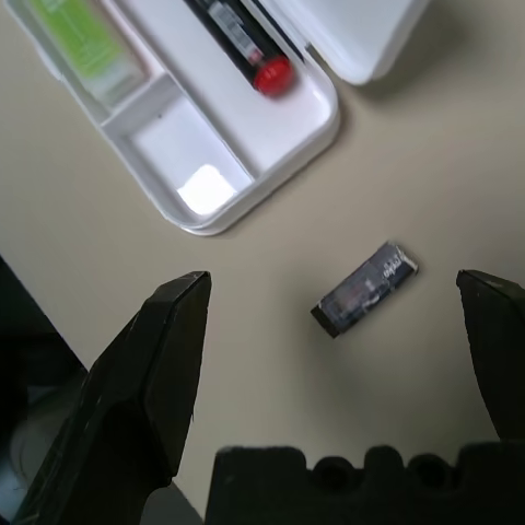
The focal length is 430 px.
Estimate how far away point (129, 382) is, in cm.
8.0
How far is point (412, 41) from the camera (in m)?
0.188
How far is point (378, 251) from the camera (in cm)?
16.9
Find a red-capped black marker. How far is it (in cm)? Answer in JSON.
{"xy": [240, 35], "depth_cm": 17.3}
